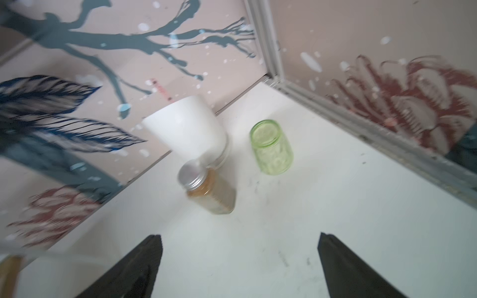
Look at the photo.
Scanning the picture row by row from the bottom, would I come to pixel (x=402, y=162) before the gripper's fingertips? No.
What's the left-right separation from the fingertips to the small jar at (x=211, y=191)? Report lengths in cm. Left: 4.4 centimeters.
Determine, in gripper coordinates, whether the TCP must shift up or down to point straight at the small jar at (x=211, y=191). Down.
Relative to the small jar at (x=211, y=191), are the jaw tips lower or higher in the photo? Lower.
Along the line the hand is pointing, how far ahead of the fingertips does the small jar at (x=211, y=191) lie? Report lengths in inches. 5.4 inches.
